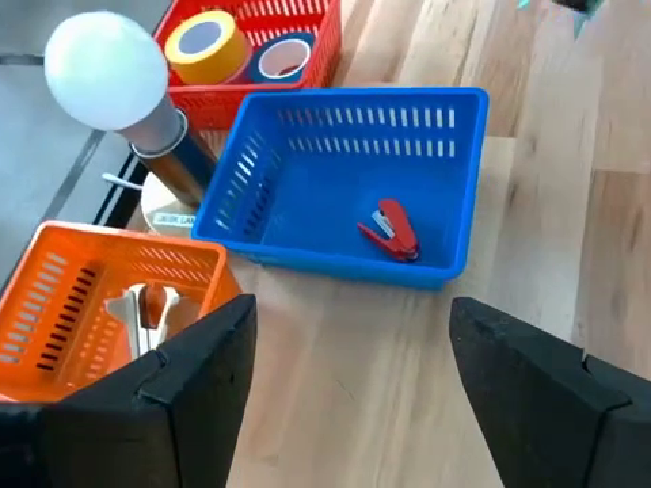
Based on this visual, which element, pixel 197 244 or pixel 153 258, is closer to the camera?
pixel 197 244

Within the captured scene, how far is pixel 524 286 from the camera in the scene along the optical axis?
0.820 ft

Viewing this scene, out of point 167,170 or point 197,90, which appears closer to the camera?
point 167,170

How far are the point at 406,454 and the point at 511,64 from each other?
275 mm

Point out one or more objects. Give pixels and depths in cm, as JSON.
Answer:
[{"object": "yellow tape roll", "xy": [202, 42], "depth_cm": 34.5}]

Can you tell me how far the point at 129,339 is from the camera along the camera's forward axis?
0.282 meters

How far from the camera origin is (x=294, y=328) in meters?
0.277

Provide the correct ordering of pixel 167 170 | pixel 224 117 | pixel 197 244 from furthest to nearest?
pixel 224 117 → pixel 167 170 → pixel 197 244

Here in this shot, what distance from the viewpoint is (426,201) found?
288mm

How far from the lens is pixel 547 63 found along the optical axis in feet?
1.027

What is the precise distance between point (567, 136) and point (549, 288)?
0.105 meters

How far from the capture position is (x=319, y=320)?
275 millimetres

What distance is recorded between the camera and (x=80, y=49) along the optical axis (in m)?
0.207

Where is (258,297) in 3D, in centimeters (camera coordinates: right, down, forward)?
(-4.5, 3.6, 29.3)

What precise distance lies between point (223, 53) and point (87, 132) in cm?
190.2

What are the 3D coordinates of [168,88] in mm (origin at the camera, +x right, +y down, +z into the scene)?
(-117, -116, 325)

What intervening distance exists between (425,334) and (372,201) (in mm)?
96

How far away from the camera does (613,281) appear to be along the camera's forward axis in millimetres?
238
